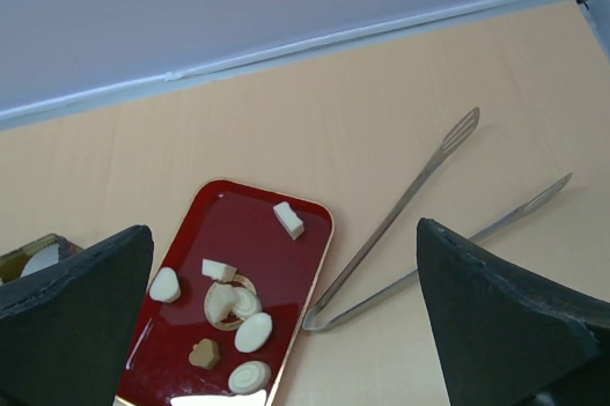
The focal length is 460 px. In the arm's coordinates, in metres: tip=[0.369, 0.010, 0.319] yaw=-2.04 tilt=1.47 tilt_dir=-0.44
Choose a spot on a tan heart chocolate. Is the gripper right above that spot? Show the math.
Tan heart chocolate: at (205, 355)
Where the gripper would land: (383, 382)
Error right in the image ≈ -0.158 m
Error up in the image ≈ 0.028 m
Image right, in the arm's axes = (cos(yaw), sin(yaw)) = (cos(-2.04), sin(-2.04)) = (-0.452, -0.892)
Image up, in the arm's axes = (-sin(yaw), cos(yaw)) = (0.892, -0.452)
Move = error right × image right + error up × image up = -0.158 × (-0.452, -0.892) + 0.028 × (0.892, -0.452) = (0.096, 0.128) m
New position = tip + move = (0.369, 0.010) + (0.096, 0.128) = (0.465, 0.138) m
Distance to move = √(0.096² + 0.128²) = 0.160 m
Lined up (within 0.02 m)? 0.160 ≥ 0.02, so no
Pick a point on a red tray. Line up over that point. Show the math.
Red tray: at (230, 226)
Where the gripper would land: (383, 382)
Error right in the image ≈ -0.147 m
Error up in the image ≈ 0.164 m
Image right, in the arm's axes = (cos(yaw), sin(yaw)) = (cos(-2.04), sin(-2.04)) = (-0.452, -0.892)
Image up, in the arm's axes = (-sin(yaw), cos(yaw)) = (0.892, -0.452)
Move = error right × image right + error up × image up = -0.147 × (-0.452, -0.892) + 0.164 × (0.892, -0.452) = (0.213, 0.057) m
New position = tip + move = (0.369, 0.010) + (0.213, 0.057) = (0.582, 0.067) m
Distance to move = √(0.213² + 0.057²) = 0.220 m
Already lined up (within 0.02 m)? 0.220 ≥ 0.02, so no
